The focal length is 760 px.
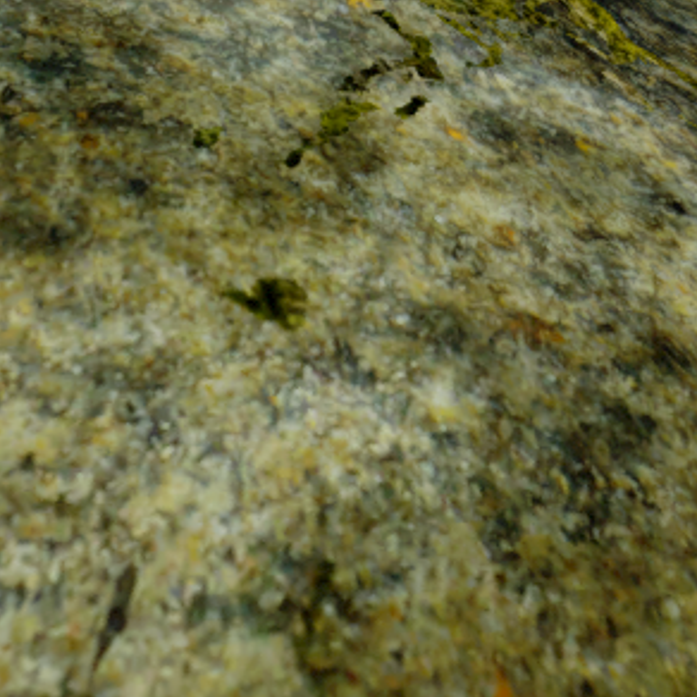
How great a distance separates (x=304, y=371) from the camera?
689mm

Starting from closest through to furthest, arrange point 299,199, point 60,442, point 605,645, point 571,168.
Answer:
point 60,442 < point 605,645 < point 299,199 < point 571,168

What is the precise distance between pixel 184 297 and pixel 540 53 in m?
0.80

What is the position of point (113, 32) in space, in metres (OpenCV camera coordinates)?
(-0.29, -0.39, 0.88)

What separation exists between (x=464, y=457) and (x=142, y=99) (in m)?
0.52

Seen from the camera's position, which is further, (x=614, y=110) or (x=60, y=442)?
(x=614, y=110)

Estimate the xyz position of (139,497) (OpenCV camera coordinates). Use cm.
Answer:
(-15, 11, 58)

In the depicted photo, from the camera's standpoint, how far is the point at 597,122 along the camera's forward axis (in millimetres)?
1109

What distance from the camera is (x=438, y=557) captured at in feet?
2.04

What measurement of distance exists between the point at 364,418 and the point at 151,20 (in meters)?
0.60

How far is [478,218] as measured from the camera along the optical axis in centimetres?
89

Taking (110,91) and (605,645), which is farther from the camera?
(110,91)

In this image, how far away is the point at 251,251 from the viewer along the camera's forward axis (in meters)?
0.75

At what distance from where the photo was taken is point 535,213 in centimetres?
93

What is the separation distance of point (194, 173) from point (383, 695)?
1.68ft

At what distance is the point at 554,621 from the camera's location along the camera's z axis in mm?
618

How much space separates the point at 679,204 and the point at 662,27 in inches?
27.7

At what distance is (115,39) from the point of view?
2.88ft

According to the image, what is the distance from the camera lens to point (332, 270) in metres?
0.77

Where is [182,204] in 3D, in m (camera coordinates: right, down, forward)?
(-0.17, -0.15, 0.76)

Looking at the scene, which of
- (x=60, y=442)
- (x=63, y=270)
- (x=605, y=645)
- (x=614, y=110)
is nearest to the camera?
(x=60, y=442)

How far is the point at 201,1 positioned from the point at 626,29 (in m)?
0.87

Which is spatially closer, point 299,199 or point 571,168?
point 299,199
